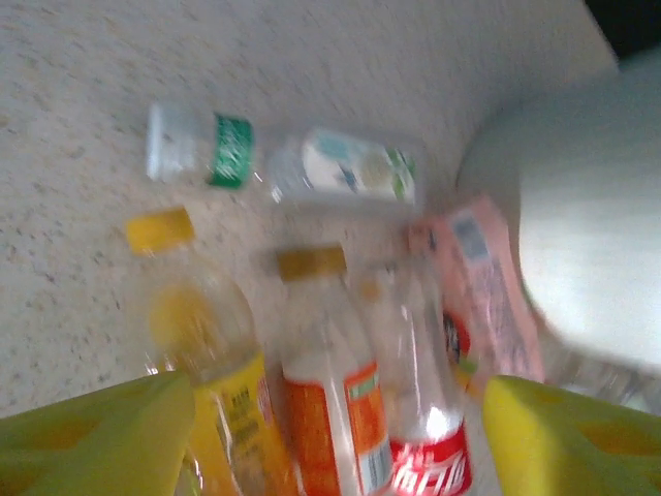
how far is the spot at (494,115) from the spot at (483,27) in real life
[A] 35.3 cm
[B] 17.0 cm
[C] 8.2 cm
[C]
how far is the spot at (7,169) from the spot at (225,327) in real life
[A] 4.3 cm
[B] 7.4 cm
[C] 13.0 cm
[C]
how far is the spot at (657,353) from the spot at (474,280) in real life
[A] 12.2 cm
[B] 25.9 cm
[A]
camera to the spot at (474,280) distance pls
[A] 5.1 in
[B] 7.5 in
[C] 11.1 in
[C]
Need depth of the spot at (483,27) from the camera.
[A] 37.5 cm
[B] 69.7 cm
[A]
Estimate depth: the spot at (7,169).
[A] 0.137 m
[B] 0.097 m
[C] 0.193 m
[C]
